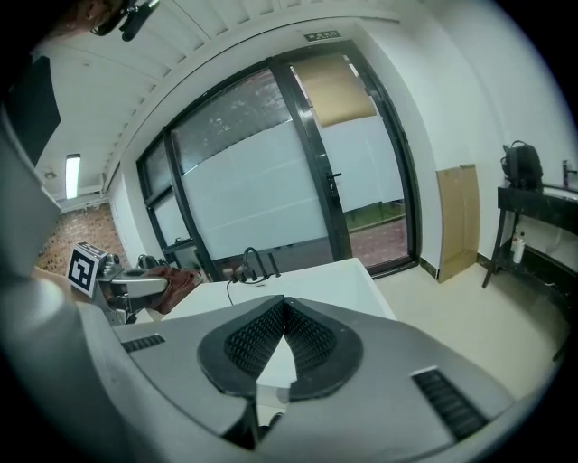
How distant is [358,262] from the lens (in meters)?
0.805

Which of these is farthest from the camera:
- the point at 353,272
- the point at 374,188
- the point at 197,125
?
the point at 197,125

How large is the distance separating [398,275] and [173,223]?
9.713 ft

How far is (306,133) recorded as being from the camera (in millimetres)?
1032

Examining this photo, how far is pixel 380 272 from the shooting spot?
125.5 cm

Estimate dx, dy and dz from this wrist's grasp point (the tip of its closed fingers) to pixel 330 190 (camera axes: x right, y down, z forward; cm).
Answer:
(40.4, -40.8, 103.6)

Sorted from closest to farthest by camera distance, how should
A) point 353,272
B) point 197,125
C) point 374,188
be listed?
point 353,272, point 374,188, point 197,125

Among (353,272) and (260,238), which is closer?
(353,272)

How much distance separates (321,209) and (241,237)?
3.001ft

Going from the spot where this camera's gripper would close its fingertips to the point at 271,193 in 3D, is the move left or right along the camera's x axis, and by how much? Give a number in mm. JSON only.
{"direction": "left", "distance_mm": 133}

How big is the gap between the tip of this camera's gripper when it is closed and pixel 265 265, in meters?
1.498

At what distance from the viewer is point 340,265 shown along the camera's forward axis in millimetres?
848

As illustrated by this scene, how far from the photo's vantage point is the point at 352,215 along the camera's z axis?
3.916ft

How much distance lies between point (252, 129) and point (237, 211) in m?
0.857

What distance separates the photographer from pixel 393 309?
0.861 meters

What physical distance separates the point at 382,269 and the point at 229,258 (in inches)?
70.26

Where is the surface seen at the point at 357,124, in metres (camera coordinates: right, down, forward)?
(0.628, -0.935, 0.941)

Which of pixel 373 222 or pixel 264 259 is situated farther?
pixel 264 259

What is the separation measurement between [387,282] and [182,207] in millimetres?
2507

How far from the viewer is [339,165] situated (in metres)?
1.088

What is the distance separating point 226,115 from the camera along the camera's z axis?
115.3 cm

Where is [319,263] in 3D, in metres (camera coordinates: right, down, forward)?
(0.356, 0.350, 1.411)

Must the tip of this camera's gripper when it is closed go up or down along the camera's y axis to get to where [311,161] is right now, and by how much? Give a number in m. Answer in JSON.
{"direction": "up", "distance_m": 0.658}

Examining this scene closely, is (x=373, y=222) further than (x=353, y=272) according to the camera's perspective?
Yes

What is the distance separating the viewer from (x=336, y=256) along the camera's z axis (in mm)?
1315

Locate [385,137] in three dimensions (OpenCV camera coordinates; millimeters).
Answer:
(888, -829, 921)

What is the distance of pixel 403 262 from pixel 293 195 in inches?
54.34
